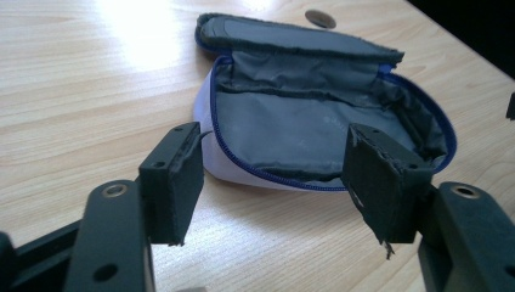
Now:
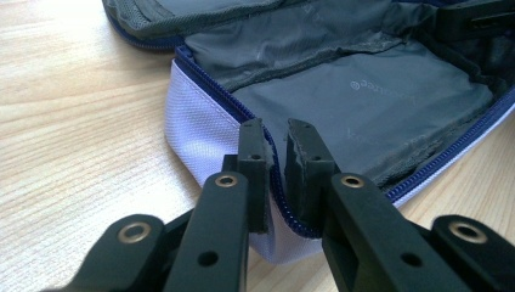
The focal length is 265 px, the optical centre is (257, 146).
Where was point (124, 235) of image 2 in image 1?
on the gripper
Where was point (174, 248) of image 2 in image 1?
on the gripper
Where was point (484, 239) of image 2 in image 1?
on the gripper
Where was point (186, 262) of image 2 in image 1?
on the gripper
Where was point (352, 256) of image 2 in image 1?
on the gripper
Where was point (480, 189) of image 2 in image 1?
out of view
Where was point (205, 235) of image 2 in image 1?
on the gripper
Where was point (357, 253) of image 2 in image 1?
on the gripper
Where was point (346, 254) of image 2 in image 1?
on the gripper
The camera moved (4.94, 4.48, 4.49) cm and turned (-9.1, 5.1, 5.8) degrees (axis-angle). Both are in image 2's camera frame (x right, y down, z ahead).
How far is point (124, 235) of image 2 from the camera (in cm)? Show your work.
Same point in image 1: it moves with the camera, so can't triangulate
Depth by eye ~ 5.8 cm
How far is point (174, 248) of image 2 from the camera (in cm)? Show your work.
Same point in image 1: it moves with the camera, so can't triangulate
Depth by eye ~ 6.2 cm
